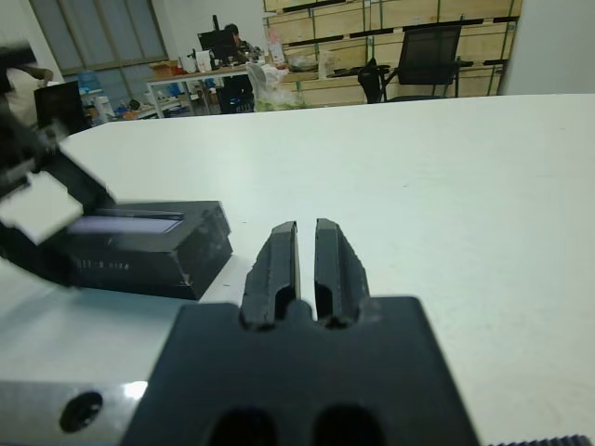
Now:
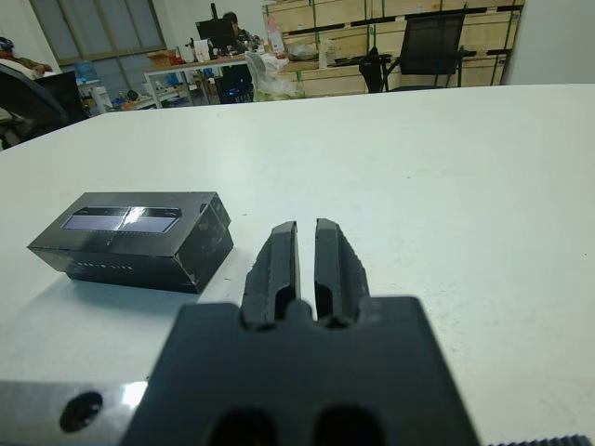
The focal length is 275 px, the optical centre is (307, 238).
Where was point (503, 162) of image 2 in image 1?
[499, 169]
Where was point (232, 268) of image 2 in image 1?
[231, 274]
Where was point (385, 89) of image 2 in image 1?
[383, 99]
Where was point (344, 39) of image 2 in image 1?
[343, 50]
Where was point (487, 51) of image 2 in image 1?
[484, 61]
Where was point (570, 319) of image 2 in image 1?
[565, 323]
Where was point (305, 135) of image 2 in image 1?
[304, 143]
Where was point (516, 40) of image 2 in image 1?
[512, 50]
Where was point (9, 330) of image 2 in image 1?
[10, 335]
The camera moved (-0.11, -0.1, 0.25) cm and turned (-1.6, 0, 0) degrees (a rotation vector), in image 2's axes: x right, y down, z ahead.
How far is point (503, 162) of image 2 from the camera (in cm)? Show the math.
Match in image 1: (499, 169)
Lens distortion: small
Corrected for the turn = (499, 169) rotated by (1.6, 0, 0) degrees = (500, 161)
Parallax in x = 500 - 503 = -3 px, too small to triangulate
Depth ≈ 26.2 cm
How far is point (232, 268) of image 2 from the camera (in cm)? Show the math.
Match in image 1: (231, 274)
Lens distortion: small
Corrected for the turn = (231, 274) rotated by (1.6, 0, 0) degrees = (231, 266)
Parallax in y = 266 - 268 = -2 px, too small to triangulate
Depth ≈ 18.3 cm
